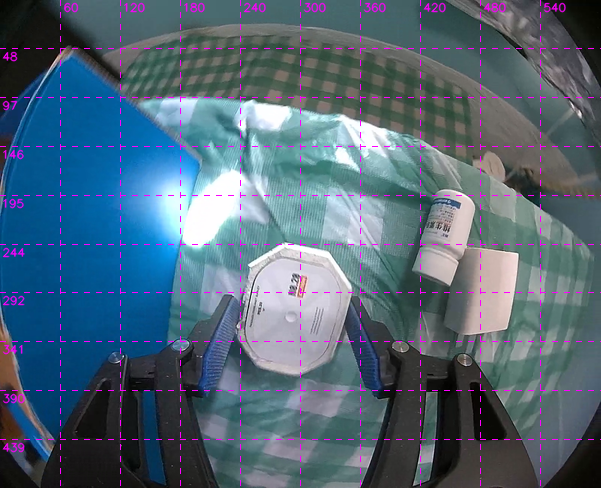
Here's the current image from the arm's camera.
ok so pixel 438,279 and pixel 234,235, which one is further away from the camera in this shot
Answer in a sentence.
That would be pixel 234,235.
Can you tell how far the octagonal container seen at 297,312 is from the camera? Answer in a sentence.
The camera is 10.9cm from the octagonal container seen at 297,312.
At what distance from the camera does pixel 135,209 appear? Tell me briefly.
8.3cm or so.
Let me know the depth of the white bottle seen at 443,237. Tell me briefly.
Looks like 10.0cm.
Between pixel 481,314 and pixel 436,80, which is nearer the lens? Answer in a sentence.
It looks like pixel 481,314 is nearer.
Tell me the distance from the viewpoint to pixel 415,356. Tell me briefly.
6.9cm or so.
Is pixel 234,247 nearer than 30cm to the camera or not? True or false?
True
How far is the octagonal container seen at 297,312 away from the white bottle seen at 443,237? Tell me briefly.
Around 8.4cm.
